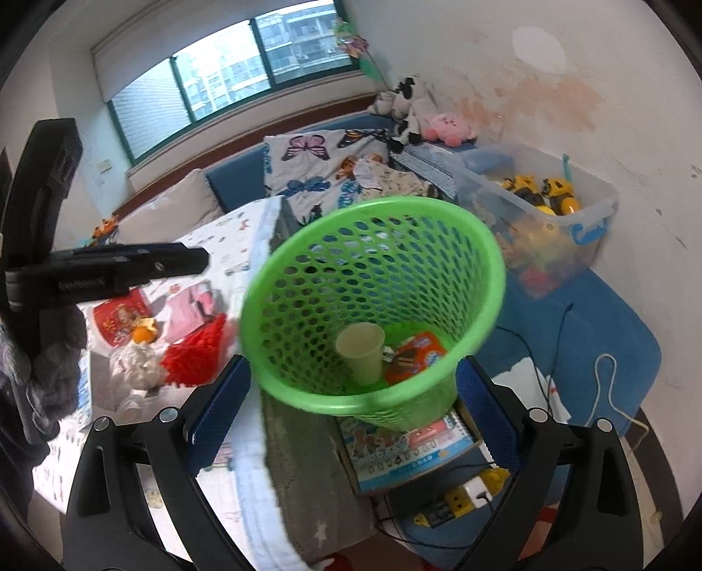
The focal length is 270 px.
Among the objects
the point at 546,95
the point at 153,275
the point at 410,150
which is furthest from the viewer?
the point at 410,150

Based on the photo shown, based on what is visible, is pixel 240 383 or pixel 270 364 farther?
pixel 270 364

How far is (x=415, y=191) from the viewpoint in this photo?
994mm

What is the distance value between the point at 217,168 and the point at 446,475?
4.831 feet

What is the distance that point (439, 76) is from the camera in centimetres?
89.6

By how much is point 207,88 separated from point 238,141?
0.816 meters

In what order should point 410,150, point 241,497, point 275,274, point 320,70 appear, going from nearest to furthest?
point 241,497
point 275,274
point 410,150
point 320,70

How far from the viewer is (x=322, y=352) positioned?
1.300 feet

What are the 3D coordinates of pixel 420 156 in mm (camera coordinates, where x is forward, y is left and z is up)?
(1030, -285, 535)

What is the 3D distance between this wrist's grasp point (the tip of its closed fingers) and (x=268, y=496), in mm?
141

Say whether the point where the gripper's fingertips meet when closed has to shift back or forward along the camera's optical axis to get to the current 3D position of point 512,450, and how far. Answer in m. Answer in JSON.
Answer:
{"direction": "back", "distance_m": 0.070}

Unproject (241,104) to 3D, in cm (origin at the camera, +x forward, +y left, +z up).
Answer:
(159.0, 84.1, 134.8)

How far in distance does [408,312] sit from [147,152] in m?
2.393

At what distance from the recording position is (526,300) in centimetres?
55.4

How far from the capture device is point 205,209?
3.768 ft

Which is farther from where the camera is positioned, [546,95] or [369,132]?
[369,132]

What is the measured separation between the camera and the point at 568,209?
482 millimetres

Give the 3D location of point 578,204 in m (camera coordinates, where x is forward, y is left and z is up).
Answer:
(0.475, -0.558, 0.196)

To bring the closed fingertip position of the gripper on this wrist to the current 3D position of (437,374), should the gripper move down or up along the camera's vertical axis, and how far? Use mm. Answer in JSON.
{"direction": "down", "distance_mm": 23}

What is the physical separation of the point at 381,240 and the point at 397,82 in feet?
4.700

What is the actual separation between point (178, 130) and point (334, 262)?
2191 mm

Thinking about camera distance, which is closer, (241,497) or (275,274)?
(241,497)

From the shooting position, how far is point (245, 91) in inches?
62.08

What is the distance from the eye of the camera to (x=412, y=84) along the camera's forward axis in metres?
0.938

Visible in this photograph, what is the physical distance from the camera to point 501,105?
0.673m

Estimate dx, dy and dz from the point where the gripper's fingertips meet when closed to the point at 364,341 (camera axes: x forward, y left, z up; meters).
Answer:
(0.275, -0.017, -0.052)

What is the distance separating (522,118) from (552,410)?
2.696ft
